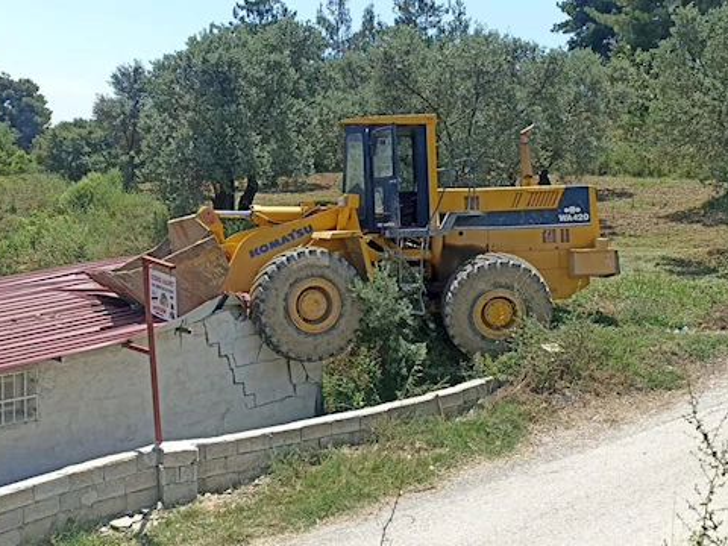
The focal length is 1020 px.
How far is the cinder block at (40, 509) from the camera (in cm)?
882.4
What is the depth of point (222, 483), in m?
9.727
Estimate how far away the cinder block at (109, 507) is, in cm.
921.9
